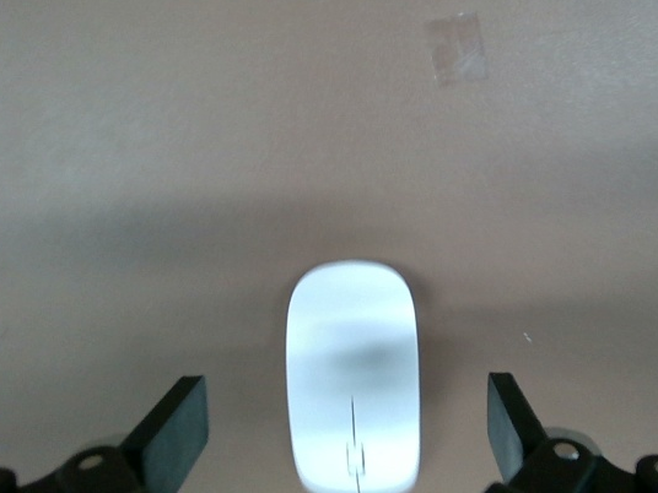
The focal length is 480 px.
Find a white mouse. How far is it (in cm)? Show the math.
Position in the image: (352, 351)
Endpoints: (287, 376), (418, 376)
Apparent span = 418 - 287 = 131 px
Real span ≈ 5.7 cm
Distance from the camera = focal length * real span / apparent span = 480 * 5.7 / 131 = 20.9 cm
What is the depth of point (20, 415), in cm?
23.2
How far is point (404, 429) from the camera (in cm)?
21.5
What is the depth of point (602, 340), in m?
0.22
